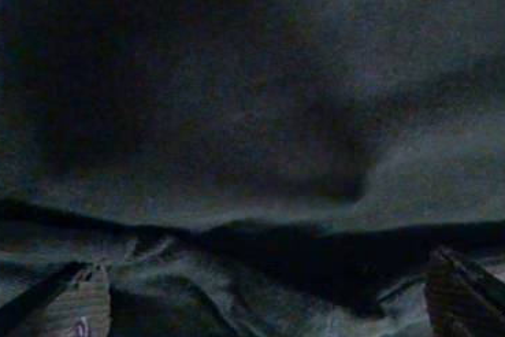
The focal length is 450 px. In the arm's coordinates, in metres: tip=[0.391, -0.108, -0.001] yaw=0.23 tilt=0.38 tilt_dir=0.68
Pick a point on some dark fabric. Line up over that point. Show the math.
Dark fabric: pixel (234, 81)
Going straight down, the gripper lands at: (245, 237)
Offset right in the image ≈ -0.002 m
Offset up in the image ≈ 0.040 m
Image right, in the arm's axes = (cos(yaw), sin(yaw)) = (cos(0.23), sin(0.23)) = (0.974, 0.228)
Image up, in the arm's axes = (-sin(yaw), cos(yaw)) = (-0.228, 0.974)
Move = offset right × image right + offset up × image up = -0.002 × (0.974, 0.228) + 0.040 × (-0.228, 0.974) = (-0.011, 0.039) m
Goal = tip + move = (0.391, -0.108) + (-0.011, 0.039) = (0.380, -0.069) m
Distance to move = √((-0.011)² + 0.039²) = 0.041 m
Lined up before the move (within 0.02 m)? 0.041 ≥ 0.02, so no
